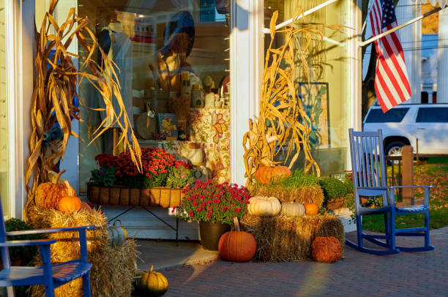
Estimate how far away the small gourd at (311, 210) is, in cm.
664.1
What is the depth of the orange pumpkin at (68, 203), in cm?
450.0
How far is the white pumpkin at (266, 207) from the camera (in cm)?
635.5
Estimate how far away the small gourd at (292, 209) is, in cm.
650.0
